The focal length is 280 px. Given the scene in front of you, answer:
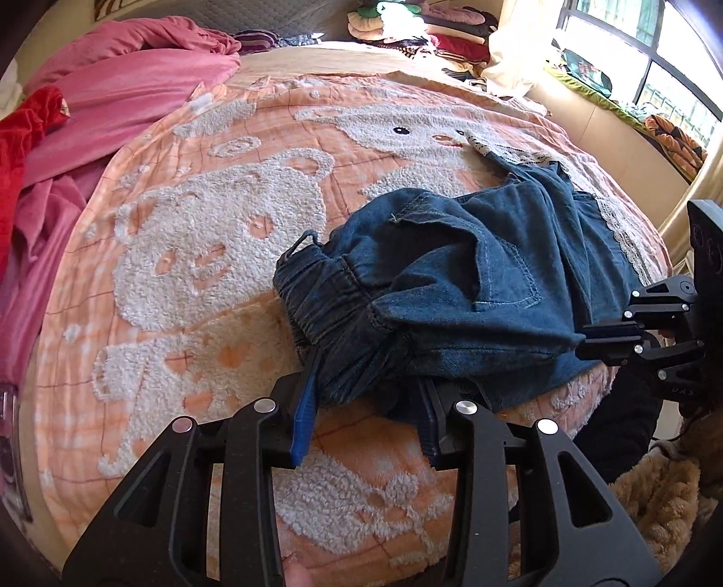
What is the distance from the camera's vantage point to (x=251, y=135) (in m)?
0.339

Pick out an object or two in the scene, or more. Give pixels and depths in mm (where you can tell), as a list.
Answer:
- window (633, 59)
- peach bear blanket (203, 235): 213 mm

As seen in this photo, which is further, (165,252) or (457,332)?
(165,252)

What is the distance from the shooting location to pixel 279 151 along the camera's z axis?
0.980 feet

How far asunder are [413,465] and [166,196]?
0.332 m

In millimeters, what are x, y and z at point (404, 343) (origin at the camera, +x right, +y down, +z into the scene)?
(17, 22, 107)

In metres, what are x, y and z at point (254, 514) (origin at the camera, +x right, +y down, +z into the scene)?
(-0.022, 0.047, 0.040)

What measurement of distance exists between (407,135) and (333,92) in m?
0.198

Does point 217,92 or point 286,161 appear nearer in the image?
point 286,161

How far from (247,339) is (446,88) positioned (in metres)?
0.745

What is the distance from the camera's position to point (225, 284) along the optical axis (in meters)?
0.189

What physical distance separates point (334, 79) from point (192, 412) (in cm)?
73.2

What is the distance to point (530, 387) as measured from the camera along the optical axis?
0.150m

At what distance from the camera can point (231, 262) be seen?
0.657 ft

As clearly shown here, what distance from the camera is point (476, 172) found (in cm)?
31.0

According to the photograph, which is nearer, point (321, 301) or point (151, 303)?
point (321, 301)

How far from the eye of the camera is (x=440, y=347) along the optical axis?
0.106m

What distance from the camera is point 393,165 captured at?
0.292 m
